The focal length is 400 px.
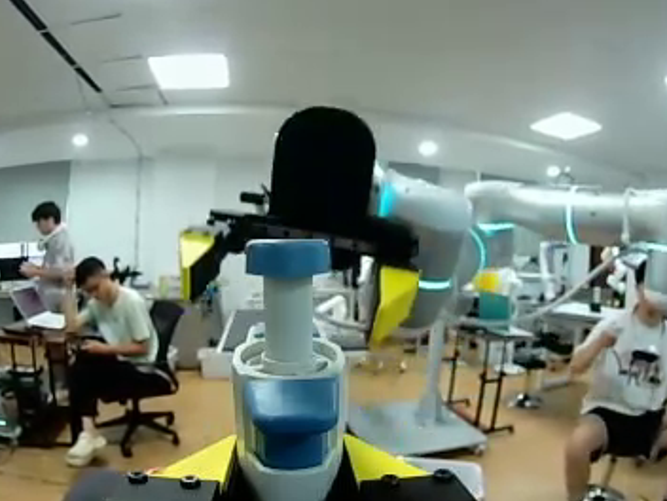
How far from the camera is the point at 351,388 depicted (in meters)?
3.494

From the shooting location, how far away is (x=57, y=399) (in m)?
2.401

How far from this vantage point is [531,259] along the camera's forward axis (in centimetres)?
553.0

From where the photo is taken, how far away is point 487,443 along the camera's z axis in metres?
2.339

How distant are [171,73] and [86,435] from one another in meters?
2.612

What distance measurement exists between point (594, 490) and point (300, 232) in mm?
2273

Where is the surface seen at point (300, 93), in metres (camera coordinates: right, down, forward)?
(-0.277, -1.464, 3.555)

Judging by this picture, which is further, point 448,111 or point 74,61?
point 448,111

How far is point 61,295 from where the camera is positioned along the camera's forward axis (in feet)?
8.033

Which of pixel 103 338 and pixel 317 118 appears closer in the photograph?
pixel 317 118

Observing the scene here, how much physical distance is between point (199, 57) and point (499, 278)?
370.2 cm

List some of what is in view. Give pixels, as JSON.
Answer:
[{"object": "white-and-blue pipette", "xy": [287, 479]}]

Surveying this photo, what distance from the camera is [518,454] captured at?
2.150 meters

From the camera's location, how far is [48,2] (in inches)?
59.36

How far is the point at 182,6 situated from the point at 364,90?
6.195ft

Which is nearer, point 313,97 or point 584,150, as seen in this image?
point 313,97

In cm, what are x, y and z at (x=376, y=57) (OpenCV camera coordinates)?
(35.2, -145.6, 279.6)

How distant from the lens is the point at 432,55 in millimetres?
2707
